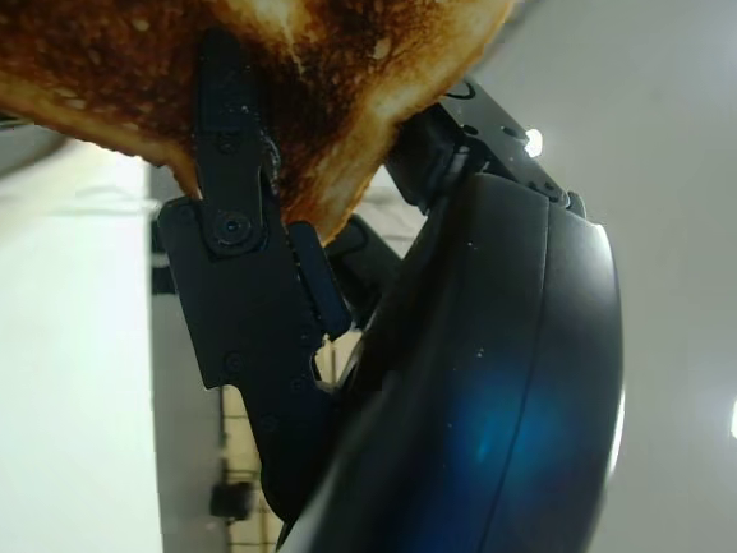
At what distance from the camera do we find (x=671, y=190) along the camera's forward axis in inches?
109.66

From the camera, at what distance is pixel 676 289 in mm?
2743

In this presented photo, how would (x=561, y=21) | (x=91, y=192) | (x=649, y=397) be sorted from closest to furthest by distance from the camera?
(x=91, y=192)
(x=649, y=397)
(x=561, y=21)

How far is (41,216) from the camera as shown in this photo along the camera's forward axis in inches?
12.03

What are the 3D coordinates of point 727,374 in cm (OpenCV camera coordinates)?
(225.2, 61.6, 249.8)

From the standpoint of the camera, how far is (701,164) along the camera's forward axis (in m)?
2.632

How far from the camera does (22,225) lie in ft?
0.939

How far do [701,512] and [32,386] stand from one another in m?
3.644

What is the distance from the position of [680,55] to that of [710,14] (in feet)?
0.932

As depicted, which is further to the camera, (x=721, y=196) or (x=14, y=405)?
(x=721, y=196)

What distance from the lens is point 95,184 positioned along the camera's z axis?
37.2 centimetres

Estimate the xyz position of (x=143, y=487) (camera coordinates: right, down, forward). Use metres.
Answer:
(-0.294, 0.276, 0.494)

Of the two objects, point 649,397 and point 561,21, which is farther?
point 561,21

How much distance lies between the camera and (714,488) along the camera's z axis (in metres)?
2.531

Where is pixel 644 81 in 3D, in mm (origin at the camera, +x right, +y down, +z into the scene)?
(2088, -1481, 2928)

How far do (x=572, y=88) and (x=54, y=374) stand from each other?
412.4 cm

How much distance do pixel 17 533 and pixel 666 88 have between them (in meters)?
3.836

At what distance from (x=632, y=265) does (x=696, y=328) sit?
0.582 metres

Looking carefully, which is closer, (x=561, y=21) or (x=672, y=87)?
(x=672, y=87)

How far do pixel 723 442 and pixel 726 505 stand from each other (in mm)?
400

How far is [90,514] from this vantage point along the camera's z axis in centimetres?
38.4

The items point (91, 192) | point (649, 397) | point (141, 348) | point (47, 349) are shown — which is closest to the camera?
point (47, 349)

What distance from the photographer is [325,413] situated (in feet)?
0.232
